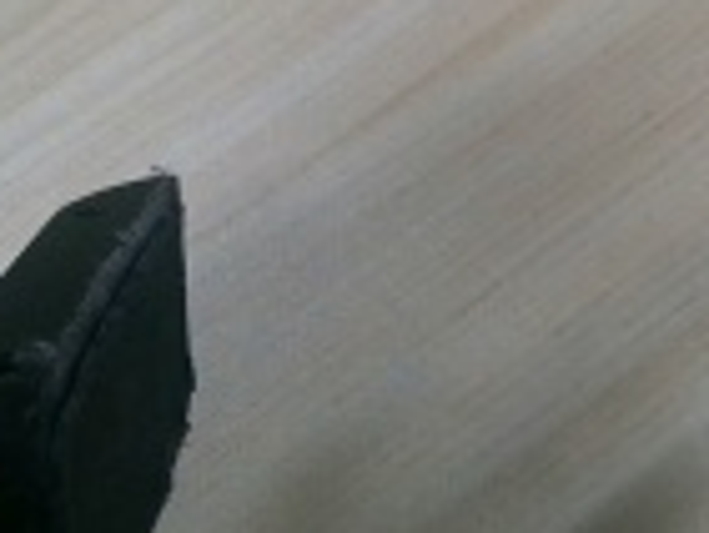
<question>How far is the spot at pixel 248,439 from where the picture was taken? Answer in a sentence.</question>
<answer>The spot at pixel 248,439 lies at roughly 134 mm from the camera.</answer>
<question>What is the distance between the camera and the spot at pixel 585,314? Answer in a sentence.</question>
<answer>The picture puts the spot at pixel 585,314 at a depth of 136 mm.</answer>
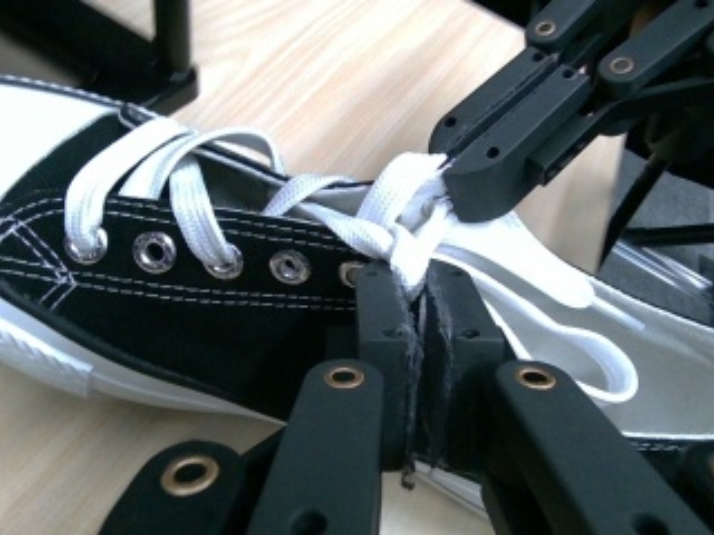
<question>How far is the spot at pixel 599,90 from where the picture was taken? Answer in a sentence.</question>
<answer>The spot at pixel 599,90 lies at roughly 118 mm from the camera.</answer>
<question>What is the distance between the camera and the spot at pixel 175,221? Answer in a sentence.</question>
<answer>The picture puts the spot at pixel 175,221 at a depth of 99 mm.</answer>
